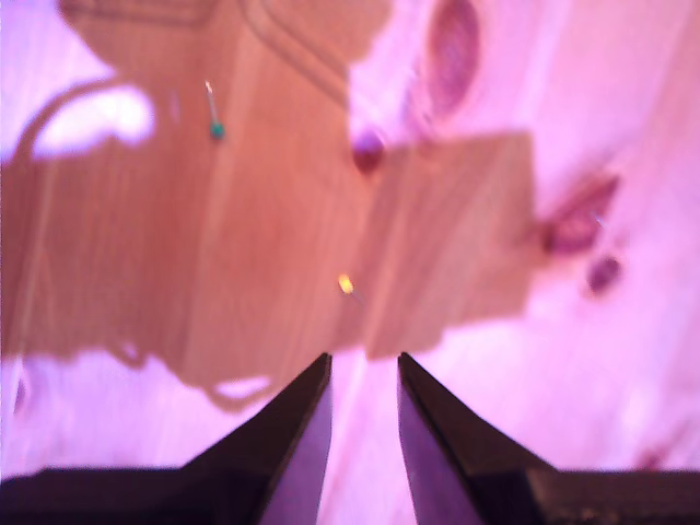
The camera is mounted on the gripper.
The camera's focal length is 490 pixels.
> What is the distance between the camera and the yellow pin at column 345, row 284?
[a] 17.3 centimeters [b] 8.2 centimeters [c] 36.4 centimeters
[a] 17.3 centimeters
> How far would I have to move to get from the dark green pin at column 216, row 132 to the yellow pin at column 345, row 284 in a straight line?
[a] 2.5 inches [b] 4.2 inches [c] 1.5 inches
[a] 2.5 inches
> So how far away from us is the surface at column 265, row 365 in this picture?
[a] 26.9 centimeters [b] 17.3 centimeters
[b] 17.3 centimeters
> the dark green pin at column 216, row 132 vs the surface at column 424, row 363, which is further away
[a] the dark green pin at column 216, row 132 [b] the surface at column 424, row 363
[b] the surface at column 424, row 363
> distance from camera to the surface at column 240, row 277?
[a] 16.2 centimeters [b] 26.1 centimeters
[a] 16.2 centimeters
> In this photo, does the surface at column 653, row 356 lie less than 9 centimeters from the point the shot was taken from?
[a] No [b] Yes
[a] No
